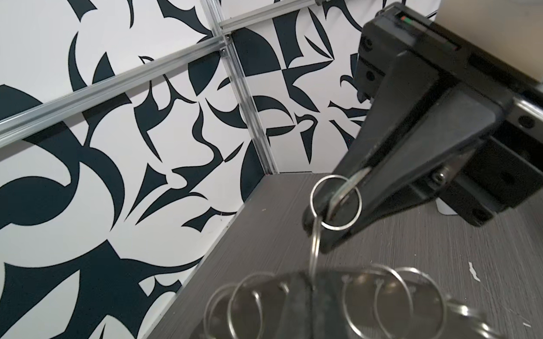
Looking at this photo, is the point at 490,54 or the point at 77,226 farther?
the point at 77,226

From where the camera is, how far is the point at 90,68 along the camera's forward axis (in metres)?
0.560

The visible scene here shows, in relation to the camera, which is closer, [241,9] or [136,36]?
[136,36]

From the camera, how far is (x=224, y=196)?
854 mm

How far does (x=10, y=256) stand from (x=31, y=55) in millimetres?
282

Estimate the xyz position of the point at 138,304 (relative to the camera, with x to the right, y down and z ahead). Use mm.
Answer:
(-252, 239, 647)

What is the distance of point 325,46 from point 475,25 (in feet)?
2.166

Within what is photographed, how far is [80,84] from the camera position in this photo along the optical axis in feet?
1.799

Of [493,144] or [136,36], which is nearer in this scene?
[493,144]

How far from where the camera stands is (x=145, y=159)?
25.98 inches

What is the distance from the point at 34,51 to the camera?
493 mm

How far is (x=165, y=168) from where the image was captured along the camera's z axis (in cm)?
70.0

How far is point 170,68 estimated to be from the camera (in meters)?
0.677

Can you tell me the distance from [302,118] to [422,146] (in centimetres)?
78.0

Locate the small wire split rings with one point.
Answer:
(412, 309)

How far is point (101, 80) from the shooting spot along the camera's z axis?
57.6 centimetres

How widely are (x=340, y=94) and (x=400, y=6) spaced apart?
66.0 cm

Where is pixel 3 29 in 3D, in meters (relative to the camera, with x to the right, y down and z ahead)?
(-0.393, -0.197, 0.461)
